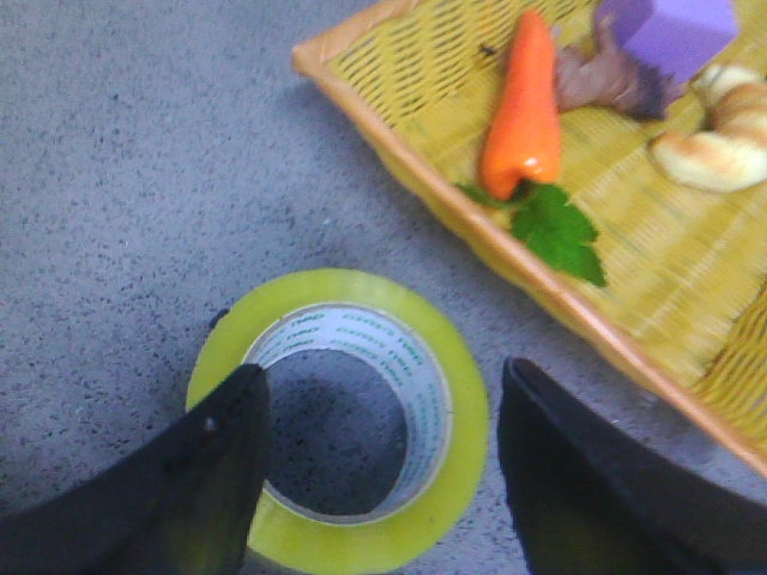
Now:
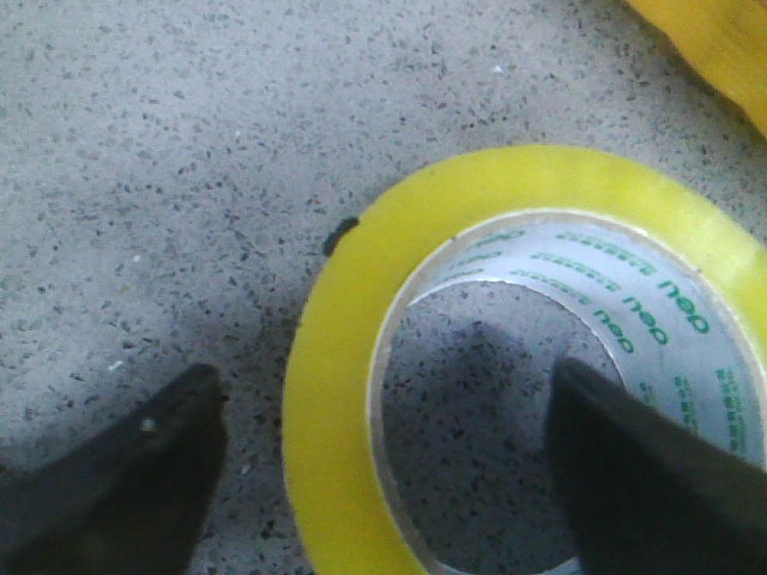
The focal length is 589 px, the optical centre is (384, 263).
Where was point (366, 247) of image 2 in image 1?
[233, 324]
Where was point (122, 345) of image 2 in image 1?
[84, 397]
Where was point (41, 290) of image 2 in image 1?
[31, 364]
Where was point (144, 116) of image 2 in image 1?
[99, 256]
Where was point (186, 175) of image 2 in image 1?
[126, 291]
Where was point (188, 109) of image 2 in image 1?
[128, 251]
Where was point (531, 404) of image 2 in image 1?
[345, 421]
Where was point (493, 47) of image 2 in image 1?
[324, 209]
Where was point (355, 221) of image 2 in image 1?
[227, 311]
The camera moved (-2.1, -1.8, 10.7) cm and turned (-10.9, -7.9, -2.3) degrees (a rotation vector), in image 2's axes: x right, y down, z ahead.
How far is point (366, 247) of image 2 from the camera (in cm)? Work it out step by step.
In image 1: (233, 324)
Lens distortion: small
Without the rotation = (233, 324) rotated by (10.9, 7.9, 2.3) degrees = (317, 207)
Shift in x = 317 - 366 = -49 px
Pixels from centre = 317 - 384 = -67 px
Depth = (focal length * move right - pixels from centre * move ahead) / shift = (589 * (-2.1) - (-67) * 10.7) / (-49) = (-1236.9 - (-716.9)) / (-49) = -520 / (-49) = 10.6 cm
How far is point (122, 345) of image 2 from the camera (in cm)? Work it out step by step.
In image 1: (84, 397)
Lens distortion: small
Without the rotation = (84, 397) rotated by (10.9, 7.9, 2.3) degrees = (183, 269)
Shift in y = 269 - 345 = -76 px
Pixels from centre = 269 - 263 = 6 px
Depth = (focal length * move down - pixels from centre * move ahead) / shift = (589 * (-1.8) - 6 * 10.7) / (-76) = (-1060.2 - 64.2) / (-76) = -1124.4 / (-76) = 14.8 cm
